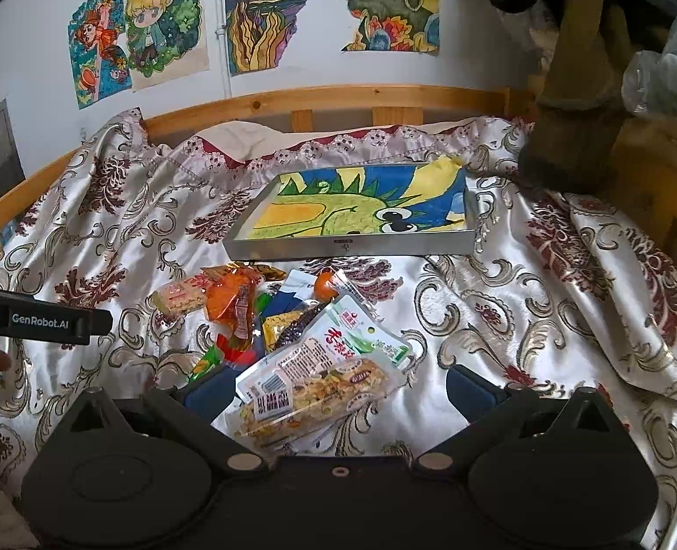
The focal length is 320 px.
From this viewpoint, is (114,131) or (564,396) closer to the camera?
(564,396)

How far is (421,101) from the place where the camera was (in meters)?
0.67

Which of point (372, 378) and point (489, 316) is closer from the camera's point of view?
point (372, 378)

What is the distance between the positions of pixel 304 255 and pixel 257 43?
61.2cm

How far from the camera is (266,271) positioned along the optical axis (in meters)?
0.43

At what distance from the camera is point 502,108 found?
2.146ft

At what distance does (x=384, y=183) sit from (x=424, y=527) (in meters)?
0.59

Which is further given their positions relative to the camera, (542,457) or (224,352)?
(224,352)

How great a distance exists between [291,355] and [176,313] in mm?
165

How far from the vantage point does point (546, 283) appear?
0.34m

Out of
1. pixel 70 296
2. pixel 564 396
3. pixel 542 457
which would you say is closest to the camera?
pixel 542 457

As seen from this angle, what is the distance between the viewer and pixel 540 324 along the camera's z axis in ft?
1.00

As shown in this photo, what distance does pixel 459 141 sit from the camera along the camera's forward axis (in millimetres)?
620

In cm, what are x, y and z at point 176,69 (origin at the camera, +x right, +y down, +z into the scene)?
(-43.7, -56.1, 67.5)

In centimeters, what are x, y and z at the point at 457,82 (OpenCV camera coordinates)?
(29.8, -49.1, 68.2)

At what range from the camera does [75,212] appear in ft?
1.45

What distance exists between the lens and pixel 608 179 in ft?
1.20

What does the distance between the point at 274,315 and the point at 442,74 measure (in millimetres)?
722

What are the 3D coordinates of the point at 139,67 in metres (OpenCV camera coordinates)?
(-0.563, -0.597, 0.655)

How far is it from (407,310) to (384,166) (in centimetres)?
35.2

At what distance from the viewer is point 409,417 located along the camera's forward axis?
23.3 cm

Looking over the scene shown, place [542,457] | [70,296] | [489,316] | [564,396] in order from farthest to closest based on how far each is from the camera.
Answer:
[70,296], [489,316], [564,396], [542,457]

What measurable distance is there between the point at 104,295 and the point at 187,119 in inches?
22.01
